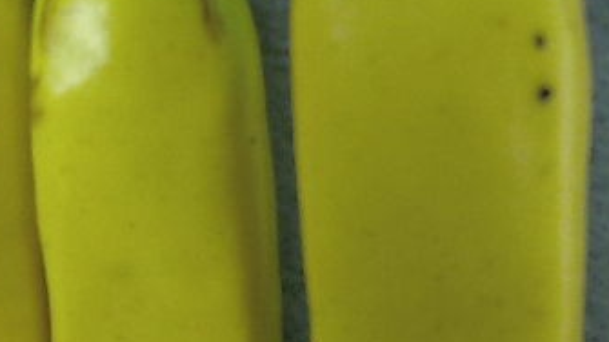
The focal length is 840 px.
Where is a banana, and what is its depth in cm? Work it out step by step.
Location: (444, 70)
Edges: (299, 161), (588, 161)
Apparent size = 588 - 299 = 289 px
Physical size ≈ 3.9 cm
Distance from the camera = focal length · physical size / apparent size = 840 · 3.9 / 289 = 11.3 cm
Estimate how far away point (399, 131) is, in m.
0.111
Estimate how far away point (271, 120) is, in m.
0.147
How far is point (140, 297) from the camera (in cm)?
12.5
